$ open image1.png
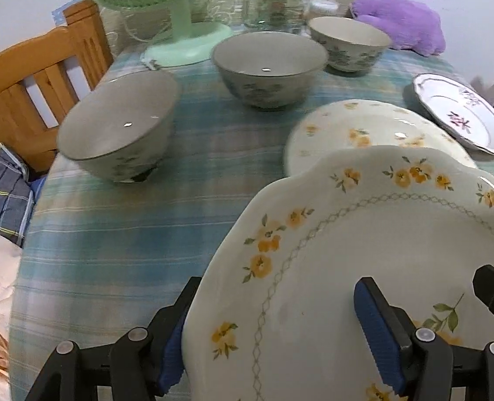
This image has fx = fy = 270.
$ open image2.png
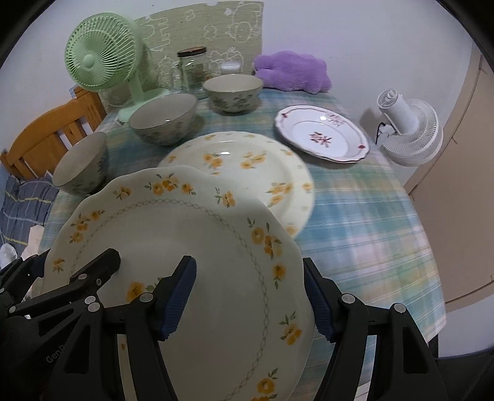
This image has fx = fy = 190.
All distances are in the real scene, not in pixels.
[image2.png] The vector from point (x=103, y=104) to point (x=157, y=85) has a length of 9 inches.
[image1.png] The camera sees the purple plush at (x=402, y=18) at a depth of 15 inches.
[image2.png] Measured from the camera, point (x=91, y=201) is 5 inches away.
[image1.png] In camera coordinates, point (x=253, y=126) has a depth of 11 inches.
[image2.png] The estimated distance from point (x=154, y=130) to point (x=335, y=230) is 11 inches.
